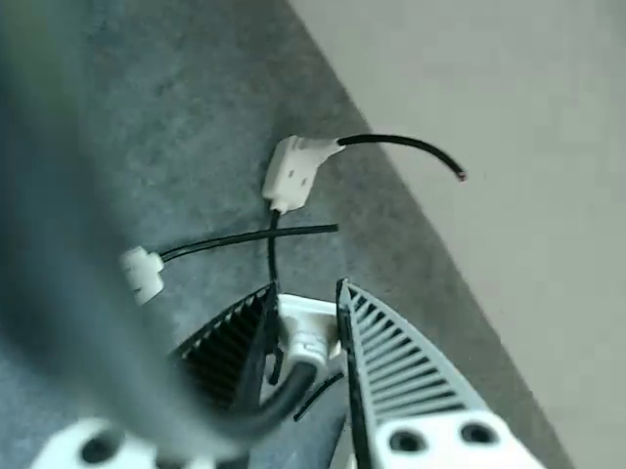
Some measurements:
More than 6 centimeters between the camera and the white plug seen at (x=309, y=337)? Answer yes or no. Yes
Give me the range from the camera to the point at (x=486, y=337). 51.4 centimeters
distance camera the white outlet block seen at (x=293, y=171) 32.3 centimeters
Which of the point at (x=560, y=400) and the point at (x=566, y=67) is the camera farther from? The point at (x=560, y=400)
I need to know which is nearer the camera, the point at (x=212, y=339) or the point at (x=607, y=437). The point at (x=212, y=339)
